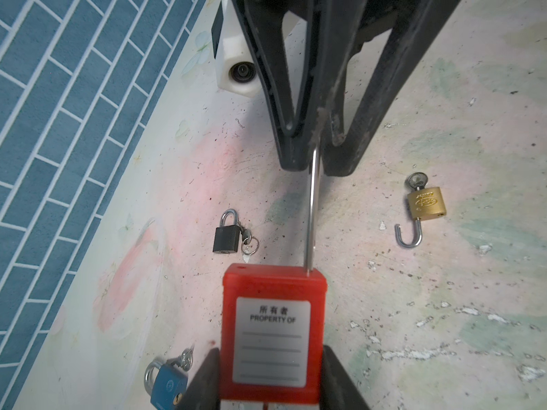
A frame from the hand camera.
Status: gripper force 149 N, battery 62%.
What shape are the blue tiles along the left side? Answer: Rectangular, like bricks
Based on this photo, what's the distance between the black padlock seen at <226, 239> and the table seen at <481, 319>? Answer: 21.9 centimeters
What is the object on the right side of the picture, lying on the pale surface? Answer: An open brass padlock
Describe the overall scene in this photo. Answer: A black gripper holds a red lock with a pale printed label over a worn, paint-stained whitish surface. Several other padlocks lie around it, and there is a blue brick-patterned area on the left. Another piece of black equipment reaches in from the top.
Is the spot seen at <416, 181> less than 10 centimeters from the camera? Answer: no
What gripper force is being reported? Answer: 149 N
